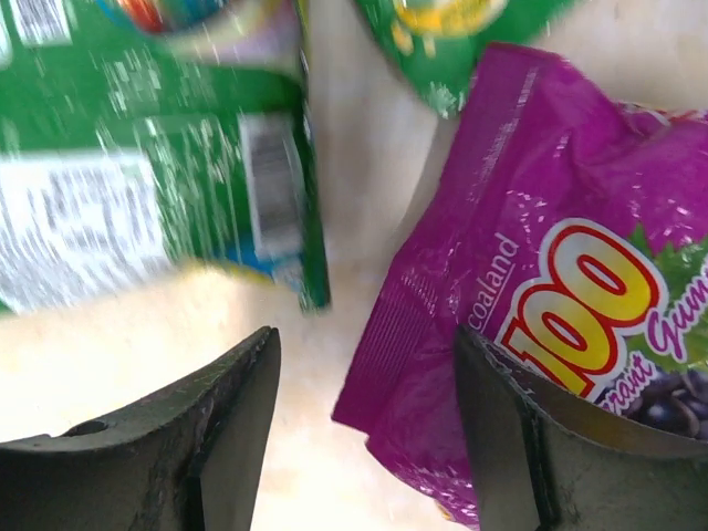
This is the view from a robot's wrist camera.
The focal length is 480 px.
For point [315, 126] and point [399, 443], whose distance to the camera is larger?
point [315, 126]

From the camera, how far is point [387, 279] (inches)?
5.5

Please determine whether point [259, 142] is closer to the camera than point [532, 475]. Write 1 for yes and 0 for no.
0

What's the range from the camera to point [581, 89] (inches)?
5.0

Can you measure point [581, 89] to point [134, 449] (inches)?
5.2

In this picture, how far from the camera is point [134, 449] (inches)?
2.4

